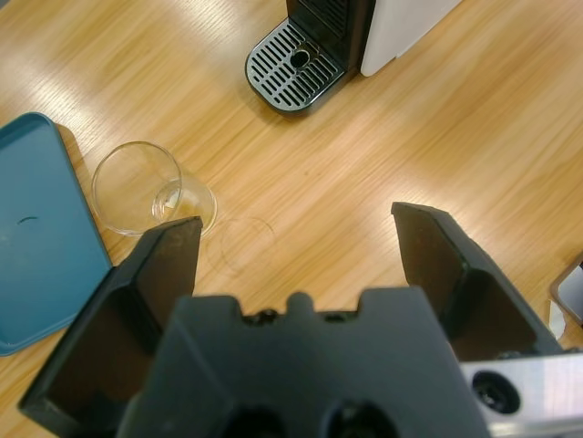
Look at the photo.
1. Distance from camera: which is greater, the spot at pixel <286, 103> or the spot at pixel <25, 44>?
The spot at pixel <25, 44>
2. Distance from camera: which is greater, the spot at pixel <505, 288> or the spot at pixel <506, 255>?
The spot at pixel <506, 255>
3. Guess how far the spot at pixel <310, 179> is from the lens. Use centimetres.
Approx. 27.3 cm
4. Find the distance between the spot at pixel <501, 137> and the camera. Use centimetres.
Approx. 26.5 cm
5. distance from camera to the spot at pixel <146, 193>, in centimetres?
Approx. 27.8 cm
